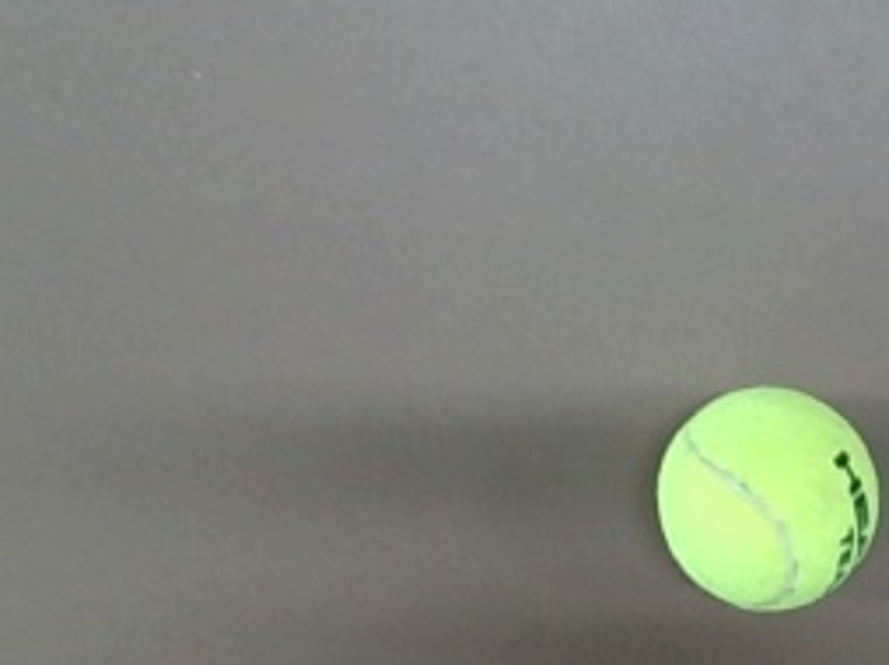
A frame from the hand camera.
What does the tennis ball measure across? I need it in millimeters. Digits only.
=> 66
